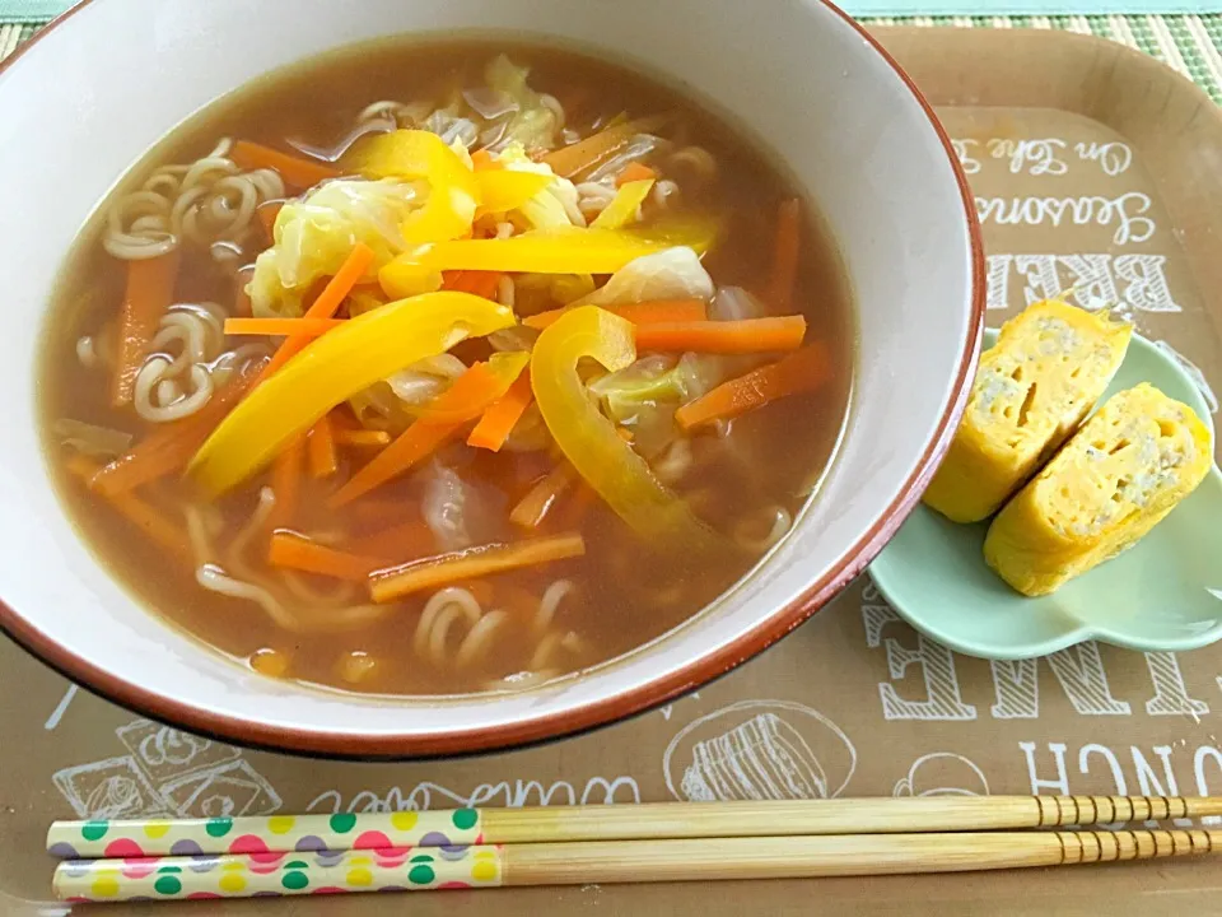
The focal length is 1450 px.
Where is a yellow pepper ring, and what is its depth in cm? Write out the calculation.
Pixel: (600, 433)
Edge pixels: (554, 324), (674, 545)
Size in the image = sqrt((674 - 554)^2 + (545 - 324)^2) = 251 px
Real size: about 4.6 cm
Distance from the camera = focal length * real size / size in the image = 1450 * 4.6 / 251 = 26.6 cm
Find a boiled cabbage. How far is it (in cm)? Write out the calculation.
Pixel: (329, 238)
Edge pixels: (250, 294), (414, 182)
Size in the image = sqrt((414 - 250)^2 + (294 - 182)^2) = 199 px
Real size: about 3.9 cm
Distance from the camera = focal length * real size / size in the image = 1450 * 3.9 / 199 = 28.4 cm
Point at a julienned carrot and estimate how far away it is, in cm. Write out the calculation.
Pixel: (471, 566)
Edge pixels: (369, 586), (583, 540)
Size in the image = sqrt((583 - 369)^2 + (586 - 540)^2) = 219 px
Real size: about 4.0 cm
Distance from the camera = focal length * real size / size in the image = 1450 * 4.0 / 219 = 26.5 cm
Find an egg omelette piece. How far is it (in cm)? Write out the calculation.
Pixel: (1101, 492)
Edge pixels: (1002, 576), (1193, 413)
Size in the image = sqrt((1193 - 1002)^2 + (576 - 413)^2) = 251 px
Real size: about 4.7 cm
Distance from the camera = focal length * real size / size in the image = 1450 * 4.7 / 251 = 27.2 cm
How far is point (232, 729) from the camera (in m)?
0.214
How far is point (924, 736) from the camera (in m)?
0.263
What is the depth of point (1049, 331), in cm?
28.8
